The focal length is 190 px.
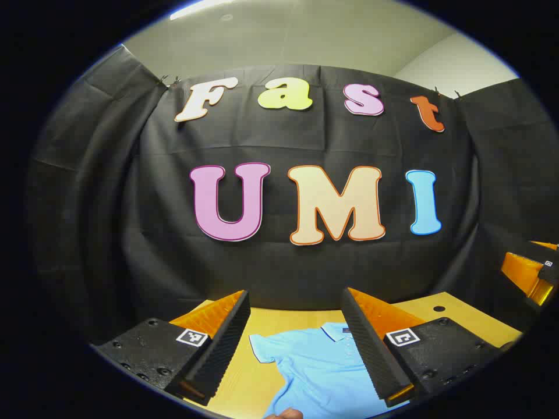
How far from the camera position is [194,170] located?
0.65 m

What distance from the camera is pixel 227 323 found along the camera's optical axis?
0.291 ft

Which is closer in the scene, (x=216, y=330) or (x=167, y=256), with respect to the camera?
(x=216, y=330)

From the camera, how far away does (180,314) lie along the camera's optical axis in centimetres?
60.9

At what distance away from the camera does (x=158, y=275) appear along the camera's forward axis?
2.060 feet

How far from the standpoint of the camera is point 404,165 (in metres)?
0.57

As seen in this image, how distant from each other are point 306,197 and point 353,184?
0.17 metres

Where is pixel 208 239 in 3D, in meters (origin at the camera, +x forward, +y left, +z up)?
(0.627, 0.258, -0.120)

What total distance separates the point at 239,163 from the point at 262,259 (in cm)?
38.9

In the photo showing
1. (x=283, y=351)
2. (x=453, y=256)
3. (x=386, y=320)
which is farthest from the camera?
(x=453, y=256)

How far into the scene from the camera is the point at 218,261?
2.037ft

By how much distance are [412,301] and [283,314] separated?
1.683ft

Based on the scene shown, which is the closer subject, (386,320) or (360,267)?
(386,320)

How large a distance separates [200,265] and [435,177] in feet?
3.30

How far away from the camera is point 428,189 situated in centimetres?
54.2

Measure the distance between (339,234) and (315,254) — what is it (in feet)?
0.36

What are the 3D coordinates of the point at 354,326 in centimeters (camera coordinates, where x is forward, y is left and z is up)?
(9.3, -4.7, -8.8)

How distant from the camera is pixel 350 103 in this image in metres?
0.67

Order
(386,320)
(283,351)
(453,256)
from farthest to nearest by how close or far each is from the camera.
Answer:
1. (453,256)
2. (283,351)
3. (386,320)

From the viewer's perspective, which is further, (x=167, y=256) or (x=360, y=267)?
(x=167, y=256)

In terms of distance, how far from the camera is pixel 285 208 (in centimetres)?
60.7

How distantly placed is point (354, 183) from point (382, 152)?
0.642ft

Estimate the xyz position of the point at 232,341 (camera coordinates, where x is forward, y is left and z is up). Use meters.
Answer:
(0.083, 0.032, -0.090)
